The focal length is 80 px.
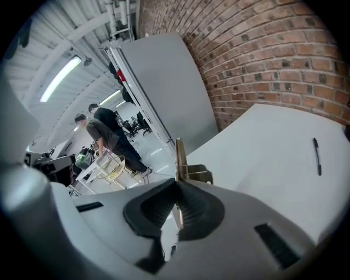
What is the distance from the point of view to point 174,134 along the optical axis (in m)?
0.672

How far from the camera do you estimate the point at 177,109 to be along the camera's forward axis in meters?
0.615

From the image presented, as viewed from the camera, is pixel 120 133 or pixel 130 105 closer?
pixel 120 133

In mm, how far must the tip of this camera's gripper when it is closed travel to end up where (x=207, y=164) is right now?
199

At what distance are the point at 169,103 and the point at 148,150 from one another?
203.2 cm

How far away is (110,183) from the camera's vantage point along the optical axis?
5.727 ft

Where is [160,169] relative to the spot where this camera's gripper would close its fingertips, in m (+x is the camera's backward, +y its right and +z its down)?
(-1.361, -0.285, 0.556)

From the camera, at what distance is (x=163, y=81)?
0.516 m

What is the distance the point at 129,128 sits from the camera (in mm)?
4984

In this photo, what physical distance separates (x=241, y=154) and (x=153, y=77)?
0.653m

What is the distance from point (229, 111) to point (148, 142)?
2688mm

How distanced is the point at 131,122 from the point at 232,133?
6110 mm

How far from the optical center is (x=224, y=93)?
583mm

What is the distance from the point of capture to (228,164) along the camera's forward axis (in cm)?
22.4

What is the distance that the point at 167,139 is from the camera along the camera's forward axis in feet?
2.163

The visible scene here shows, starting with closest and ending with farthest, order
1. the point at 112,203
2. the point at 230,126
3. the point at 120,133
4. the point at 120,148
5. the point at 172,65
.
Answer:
1. the point at 112,203
2. the point at 230,126
3. the point at 172,65
4. the point at 120,148
5. the point at 120,133

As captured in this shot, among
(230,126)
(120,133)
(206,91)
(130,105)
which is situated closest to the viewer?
(230,126)

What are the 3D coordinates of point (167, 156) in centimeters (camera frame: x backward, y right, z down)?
(-169.8, -17.8, 41.9)

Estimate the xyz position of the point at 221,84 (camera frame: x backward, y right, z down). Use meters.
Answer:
(-0.553, 0.366, -0.429)

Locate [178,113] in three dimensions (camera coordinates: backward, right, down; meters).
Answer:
(-0.628, 0.019, -0.186)

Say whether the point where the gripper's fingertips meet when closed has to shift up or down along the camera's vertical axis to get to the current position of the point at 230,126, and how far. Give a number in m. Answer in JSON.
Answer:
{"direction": "up", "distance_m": 0.103}

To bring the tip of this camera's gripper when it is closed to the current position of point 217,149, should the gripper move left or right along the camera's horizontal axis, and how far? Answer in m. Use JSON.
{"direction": "right", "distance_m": 0.164}

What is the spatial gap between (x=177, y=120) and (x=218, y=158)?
45.5 cm

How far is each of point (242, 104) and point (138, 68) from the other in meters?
0.781

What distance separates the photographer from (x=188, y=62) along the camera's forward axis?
0.527 metres

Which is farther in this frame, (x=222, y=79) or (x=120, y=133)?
(x=120, y=133)

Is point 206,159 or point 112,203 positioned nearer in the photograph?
point 112,203
